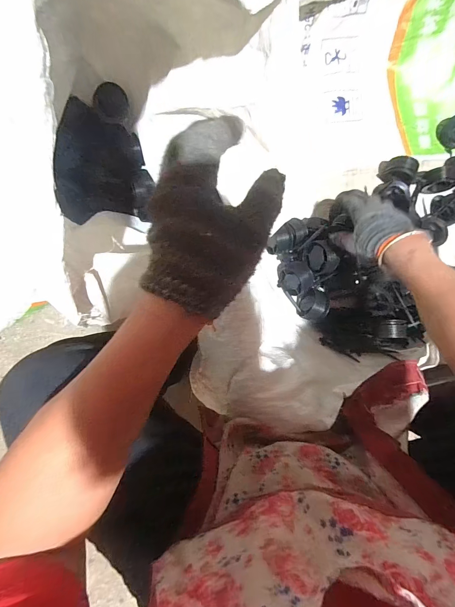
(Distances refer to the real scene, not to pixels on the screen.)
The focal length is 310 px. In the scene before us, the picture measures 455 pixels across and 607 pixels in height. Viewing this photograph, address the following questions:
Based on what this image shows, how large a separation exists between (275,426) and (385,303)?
323mm

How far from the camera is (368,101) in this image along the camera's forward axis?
64.6cm

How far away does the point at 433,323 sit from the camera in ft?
1.115

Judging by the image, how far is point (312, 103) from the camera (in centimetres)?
63.9

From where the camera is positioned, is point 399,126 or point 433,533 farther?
point 399,126

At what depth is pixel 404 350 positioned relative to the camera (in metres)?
0.563

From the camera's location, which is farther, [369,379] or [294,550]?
[369,379]

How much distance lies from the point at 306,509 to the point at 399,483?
0.183 metres

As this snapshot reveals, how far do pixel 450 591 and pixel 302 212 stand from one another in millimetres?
575

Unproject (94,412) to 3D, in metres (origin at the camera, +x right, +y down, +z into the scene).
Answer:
(-0.083, 0.068, 0.193)

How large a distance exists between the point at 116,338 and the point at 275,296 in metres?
0.397

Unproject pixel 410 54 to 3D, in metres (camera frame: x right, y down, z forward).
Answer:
(0.368, -0.499, 0.619)

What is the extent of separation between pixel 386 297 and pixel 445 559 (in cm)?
44.5

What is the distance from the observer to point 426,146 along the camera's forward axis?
0.658 meters

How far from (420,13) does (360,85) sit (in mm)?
142

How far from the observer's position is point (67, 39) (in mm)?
428

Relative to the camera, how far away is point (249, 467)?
369 mm

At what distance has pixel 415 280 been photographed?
36.0 centimetres

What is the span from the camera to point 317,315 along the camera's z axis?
1.828 ft

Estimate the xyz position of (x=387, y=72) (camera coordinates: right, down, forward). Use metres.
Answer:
(0.331, -0.476, 0.638)

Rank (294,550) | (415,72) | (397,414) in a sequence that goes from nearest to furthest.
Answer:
(294,550)
(397,414)
(415,72)

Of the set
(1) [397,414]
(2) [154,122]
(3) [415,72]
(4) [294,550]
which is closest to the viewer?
(4) [294,550]

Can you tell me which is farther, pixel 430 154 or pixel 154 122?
pixel 430 154
